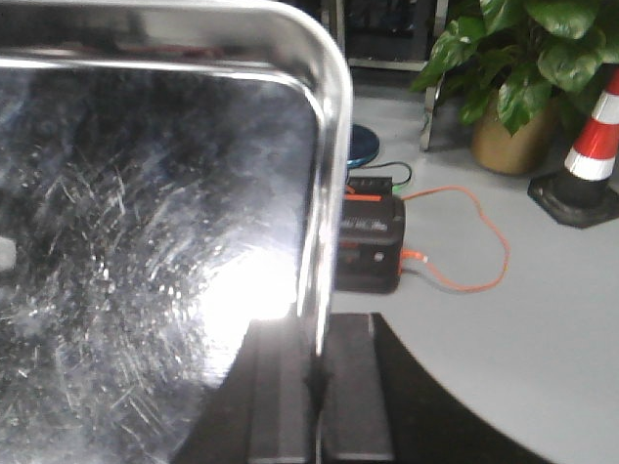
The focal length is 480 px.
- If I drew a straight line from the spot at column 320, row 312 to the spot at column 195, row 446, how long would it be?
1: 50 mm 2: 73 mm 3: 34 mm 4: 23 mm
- 1
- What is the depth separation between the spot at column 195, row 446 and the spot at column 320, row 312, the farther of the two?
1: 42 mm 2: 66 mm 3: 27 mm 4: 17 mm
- 1
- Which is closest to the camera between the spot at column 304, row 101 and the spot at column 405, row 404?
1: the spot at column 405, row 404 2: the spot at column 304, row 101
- 1
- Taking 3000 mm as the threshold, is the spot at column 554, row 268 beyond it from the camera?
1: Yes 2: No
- 2
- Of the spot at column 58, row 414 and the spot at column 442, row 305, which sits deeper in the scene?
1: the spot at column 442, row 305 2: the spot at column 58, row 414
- 1
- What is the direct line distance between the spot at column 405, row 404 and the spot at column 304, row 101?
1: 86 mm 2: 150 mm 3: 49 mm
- 2
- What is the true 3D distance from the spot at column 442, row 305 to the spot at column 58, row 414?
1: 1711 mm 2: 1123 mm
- 2
